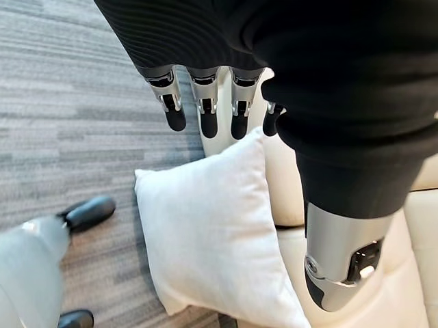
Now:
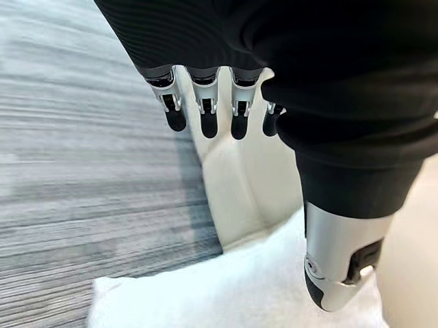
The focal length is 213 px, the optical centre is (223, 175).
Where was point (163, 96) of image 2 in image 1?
on the gripper
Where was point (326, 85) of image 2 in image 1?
on the gripper
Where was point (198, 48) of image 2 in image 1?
on the gripper
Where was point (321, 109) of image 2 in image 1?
on the gripper
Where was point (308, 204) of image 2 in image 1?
on the gripper
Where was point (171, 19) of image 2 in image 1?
on the gripper
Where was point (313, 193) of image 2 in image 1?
on the gripper
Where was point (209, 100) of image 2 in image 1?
on the gripper
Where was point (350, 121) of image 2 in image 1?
on the gripper
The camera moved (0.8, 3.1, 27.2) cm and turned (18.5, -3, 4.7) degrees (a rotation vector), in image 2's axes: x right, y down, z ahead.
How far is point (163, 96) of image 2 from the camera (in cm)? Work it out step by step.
In image 1: it moves with the camera, so can't triangulate
Estimated depth ≈ 14.9 cm
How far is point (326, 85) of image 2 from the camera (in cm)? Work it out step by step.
In image 1: it moves with the camera, so can't triangulate
Estimated depth ≈ 4.6 cm
